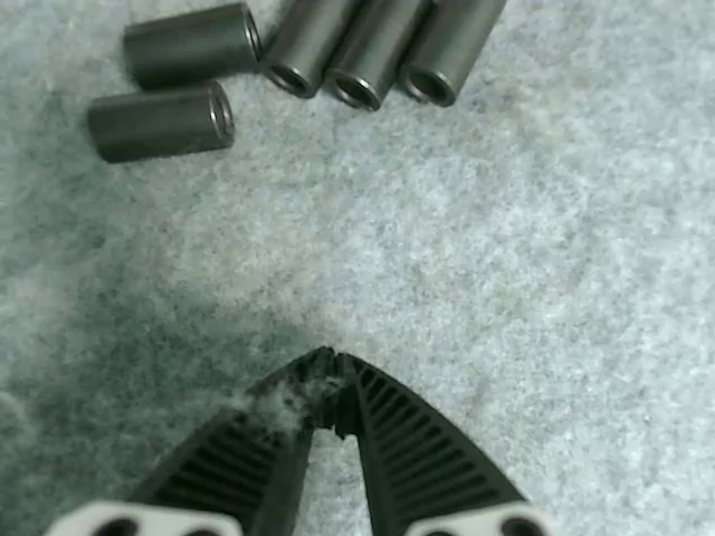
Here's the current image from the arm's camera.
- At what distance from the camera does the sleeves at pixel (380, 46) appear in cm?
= 12.9
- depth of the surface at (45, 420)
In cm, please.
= 12.7
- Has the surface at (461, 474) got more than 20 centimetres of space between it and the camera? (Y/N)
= N
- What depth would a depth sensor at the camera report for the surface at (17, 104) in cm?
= 14.2
